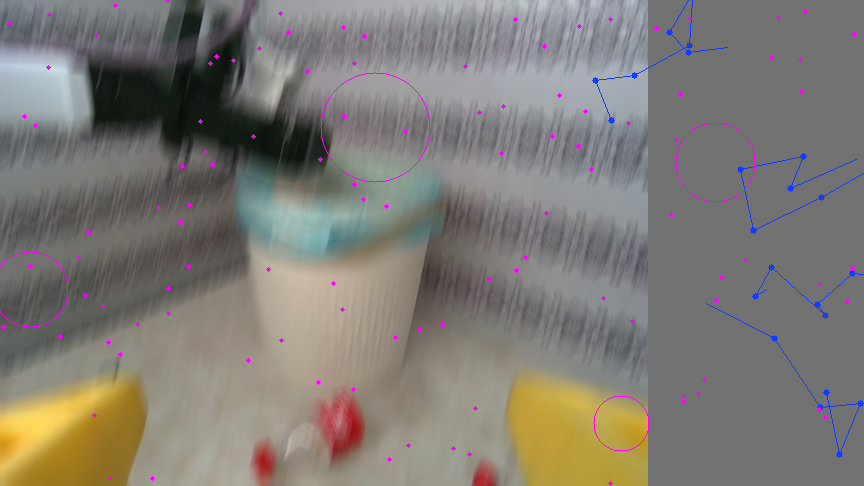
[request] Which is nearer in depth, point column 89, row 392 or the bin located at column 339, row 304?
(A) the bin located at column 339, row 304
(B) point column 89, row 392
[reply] B
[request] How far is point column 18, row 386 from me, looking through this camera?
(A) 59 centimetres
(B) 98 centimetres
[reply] A
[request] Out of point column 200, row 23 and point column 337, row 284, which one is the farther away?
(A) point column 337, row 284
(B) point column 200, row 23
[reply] A
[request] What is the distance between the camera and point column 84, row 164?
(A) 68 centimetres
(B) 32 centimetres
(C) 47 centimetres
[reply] A
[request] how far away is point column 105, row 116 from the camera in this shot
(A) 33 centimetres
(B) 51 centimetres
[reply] A
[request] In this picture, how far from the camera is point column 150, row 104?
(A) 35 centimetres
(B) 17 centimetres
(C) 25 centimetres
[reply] A
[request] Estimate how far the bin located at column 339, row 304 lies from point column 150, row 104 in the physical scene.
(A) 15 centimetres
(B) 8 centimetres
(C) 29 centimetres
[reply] C
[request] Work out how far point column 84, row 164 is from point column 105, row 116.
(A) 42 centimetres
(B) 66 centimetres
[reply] A
